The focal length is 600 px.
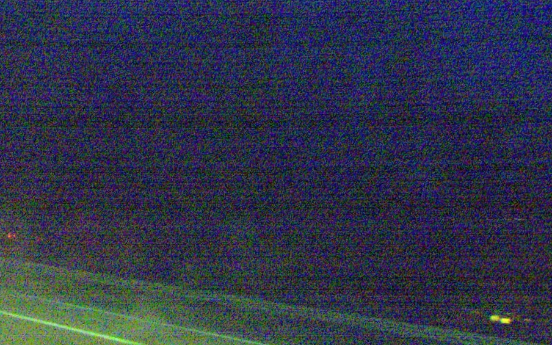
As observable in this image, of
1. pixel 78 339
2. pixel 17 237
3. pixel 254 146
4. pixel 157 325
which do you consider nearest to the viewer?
pixel 78 339

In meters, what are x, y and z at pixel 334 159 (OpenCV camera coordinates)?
(3.14, -0.61, 34.35)

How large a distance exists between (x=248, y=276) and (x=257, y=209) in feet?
10.9

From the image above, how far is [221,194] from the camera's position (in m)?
29.3

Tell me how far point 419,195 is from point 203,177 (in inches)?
566

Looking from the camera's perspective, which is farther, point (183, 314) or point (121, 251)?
point (121, 251)

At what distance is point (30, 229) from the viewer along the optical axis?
1582 inches

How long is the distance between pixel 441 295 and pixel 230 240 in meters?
11.2

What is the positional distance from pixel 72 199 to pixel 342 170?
28630 mm

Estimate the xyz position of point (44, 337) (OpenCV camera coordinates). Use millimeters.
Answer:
(-3775, 2560, 9224)

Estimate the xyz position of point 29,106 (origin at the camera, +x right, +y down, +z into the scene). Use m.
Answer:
(-16.28, -4.31, 38.99)

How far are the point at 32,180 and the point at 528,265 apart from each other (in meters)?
30.6

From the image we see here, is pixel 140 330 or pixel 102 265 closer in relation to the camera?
pixel 140 330

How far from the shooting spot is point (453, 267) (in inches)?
1271

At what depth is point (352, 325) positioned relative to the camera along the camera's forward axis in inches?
647

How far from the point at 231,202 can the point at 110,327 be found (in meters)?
18.0

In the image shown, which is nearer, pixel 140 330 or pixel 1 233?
pixel 140 330

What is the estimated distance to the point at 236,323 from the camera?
682 inches

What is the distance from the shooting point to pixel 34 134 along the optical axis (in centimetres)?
4040

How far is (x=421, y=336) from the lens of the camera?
1566 cm

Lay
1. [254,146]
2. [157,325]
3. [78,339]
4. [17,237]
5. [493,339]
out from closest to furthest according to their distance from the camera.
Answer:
[78,339] < [157,325] < [493,339] < [254,146] < [17,237]

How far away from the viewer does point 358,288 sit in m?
34.9

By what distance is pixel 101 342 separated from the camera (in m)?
9.95
